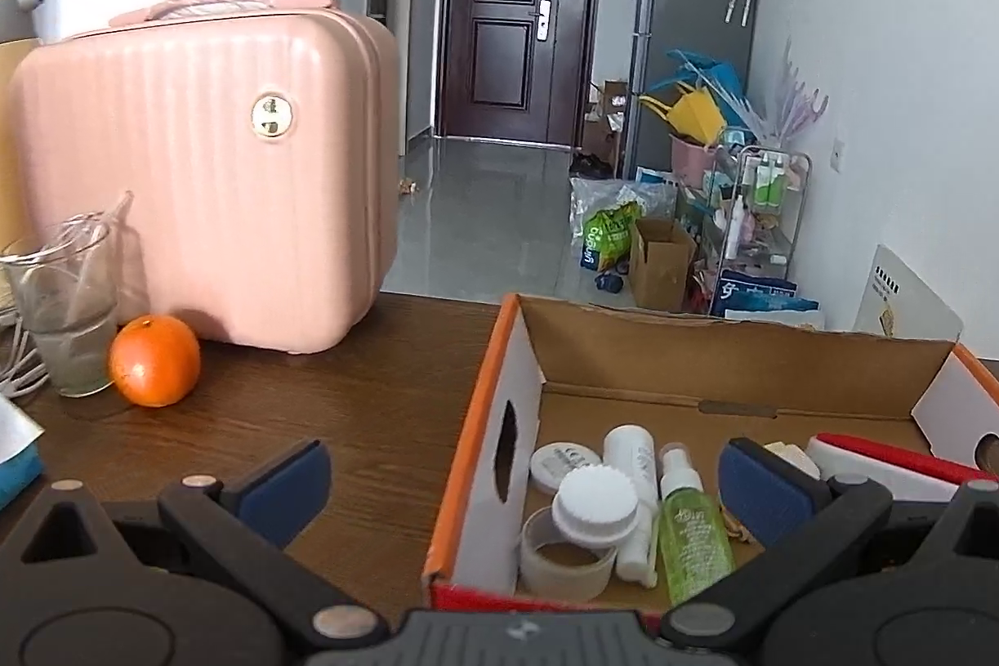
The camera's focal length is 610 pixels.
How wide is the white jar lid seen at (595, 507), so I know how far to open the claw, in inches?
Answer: ~1.5 inches.
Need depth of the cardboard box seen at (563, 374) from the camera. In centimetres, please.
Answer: ~40.4 centimetres.
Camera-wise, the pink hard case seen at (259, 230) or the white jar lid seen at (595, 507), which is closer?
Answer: The white jar lid.
